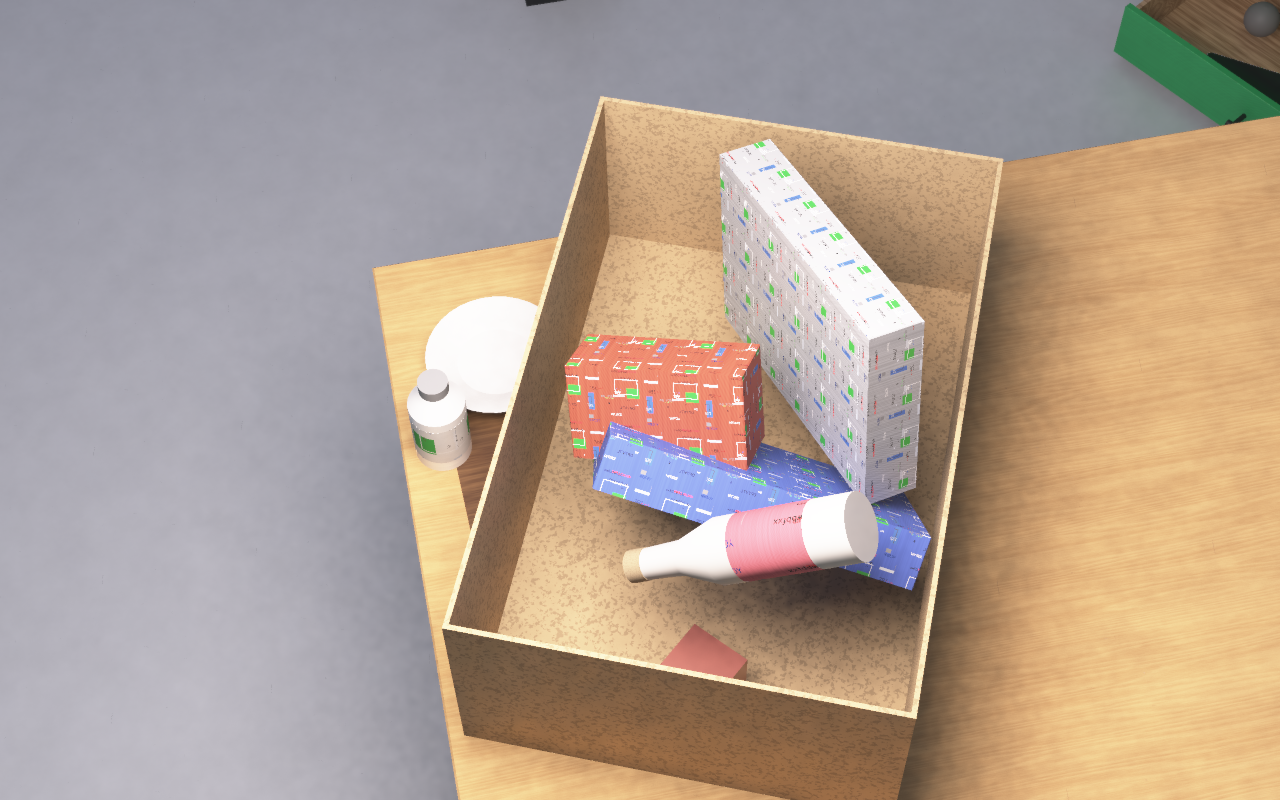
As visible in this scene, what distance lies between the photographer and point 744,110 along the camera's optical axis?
10.830ft

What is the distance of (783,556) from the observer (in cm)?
172.1

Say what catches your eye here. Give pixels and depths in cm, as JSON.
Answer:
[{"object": "plate", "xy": [482, 349], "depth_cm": 214.1}, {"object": "box", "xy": [822, 320], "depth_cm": 180.1}]

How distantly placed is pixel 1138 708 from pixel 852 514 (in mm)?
407

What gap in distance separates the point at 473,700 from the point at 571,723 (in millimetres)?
90

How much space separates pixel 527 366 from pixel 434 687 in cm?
98.5

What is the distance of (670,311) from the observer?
2167mm

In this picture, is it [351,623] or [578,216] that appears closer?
[578,216]

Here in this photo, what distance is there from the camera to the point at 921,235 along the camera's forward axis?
211.1 cm

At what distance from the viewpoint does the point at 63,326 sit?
10.131ft

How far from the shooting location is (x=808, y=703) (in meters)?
1.695

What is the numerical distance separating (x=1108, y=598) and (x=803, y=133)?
538 millimetres

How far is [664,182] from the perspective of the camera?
2.129 metres

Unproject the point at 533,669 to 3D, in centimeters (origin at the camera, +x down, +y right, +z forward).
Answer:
(23.0, -9.1, 175.6)

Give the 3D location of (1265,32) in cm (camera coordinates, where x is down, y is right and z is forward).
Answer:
(-59.1, 100.6, 331.3)

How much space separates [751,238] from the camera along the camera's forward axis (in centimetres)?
190.6

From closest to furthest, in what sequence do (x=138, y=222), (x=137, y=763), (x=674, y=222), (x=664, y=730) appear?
(x=664, y=730), (x=674, y=222), (x=137, y=763), (x=138, y=222)

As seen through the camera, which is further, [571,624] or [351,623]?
[351,623]
